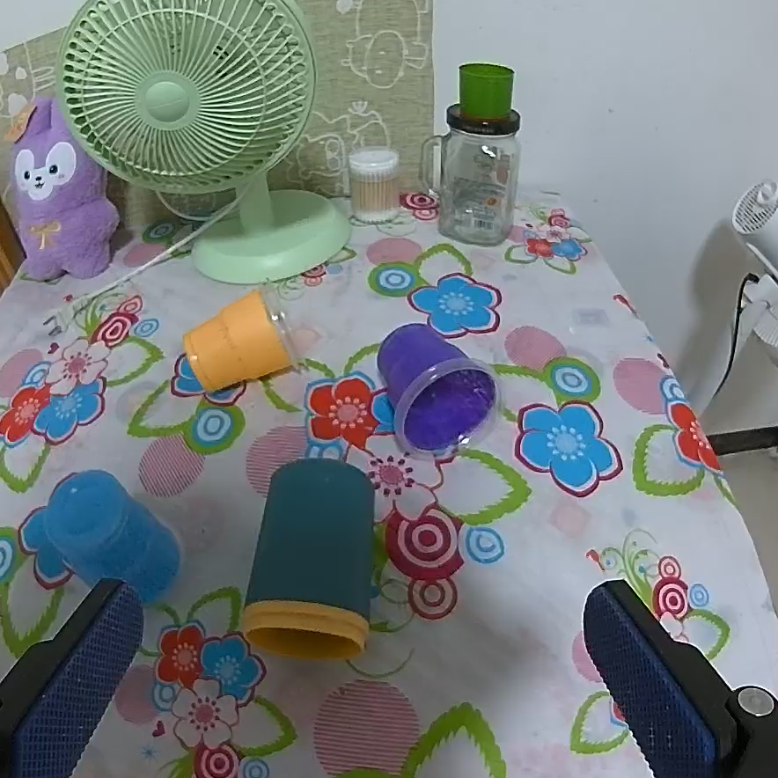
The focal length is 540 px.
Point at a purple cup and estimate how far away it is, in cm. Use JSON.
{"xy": [436, 367], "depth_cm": 33.1}
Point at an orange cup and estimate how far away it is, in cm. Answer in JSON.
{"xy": [241, 343], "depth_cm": 39.3}
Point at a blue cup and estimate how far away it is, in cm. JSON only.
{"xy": [104, 534], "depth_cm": 26.5}
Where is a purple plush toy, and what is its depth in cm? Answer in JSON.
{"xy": [65, 212], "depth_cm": 50.7}
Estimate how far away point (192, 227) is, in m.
0.614
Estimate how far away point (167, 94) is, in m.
0.327
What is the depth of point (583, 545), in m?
0.327
